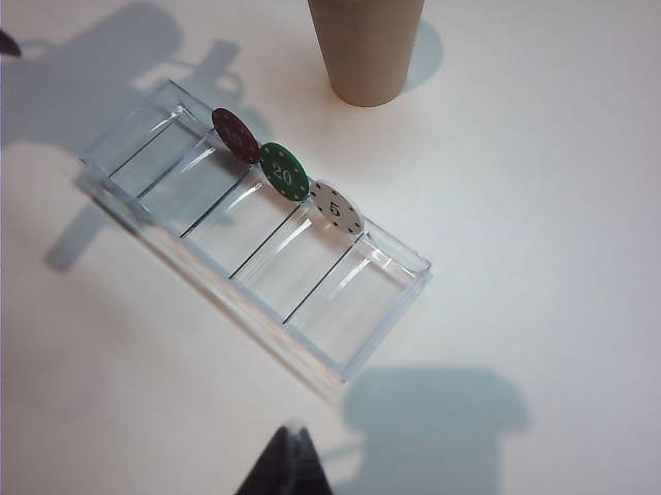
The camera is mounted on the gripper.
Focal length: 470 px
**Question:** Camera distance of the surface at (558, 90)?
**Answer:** 30.7 centimeters.

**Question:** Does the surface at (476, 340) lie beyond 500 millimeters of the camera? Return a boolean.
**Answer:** False

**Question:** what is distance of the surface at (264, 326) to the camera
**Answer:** 26.0 centimeters.

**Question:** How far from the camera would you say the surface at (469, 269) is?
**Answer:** 26.4 centimeters.

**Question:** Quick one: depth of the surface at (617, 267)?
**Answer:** 25.7 centimeters.

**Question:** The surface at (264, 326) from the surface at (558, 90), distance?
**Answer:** 23.9 centimeters.

